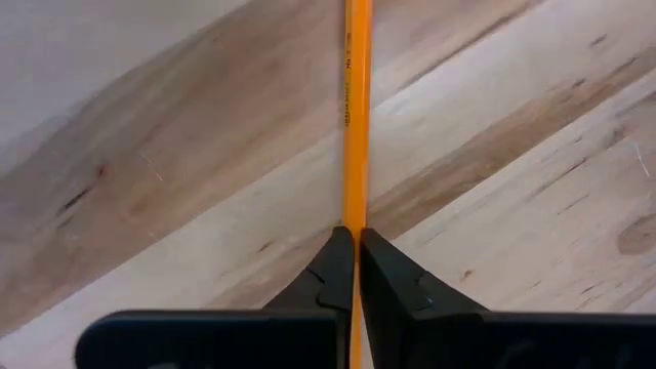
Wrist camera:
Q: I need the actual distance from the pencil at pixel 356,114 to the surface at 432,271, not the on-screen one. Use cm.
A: 7 centimeters
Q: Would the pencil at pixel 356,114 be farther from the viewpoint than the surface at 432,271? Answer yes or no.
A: No
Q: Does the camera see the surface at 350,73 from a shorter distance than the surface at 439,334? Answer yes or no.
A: No
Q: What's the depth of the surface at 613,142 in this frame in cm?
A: 13 centimeters
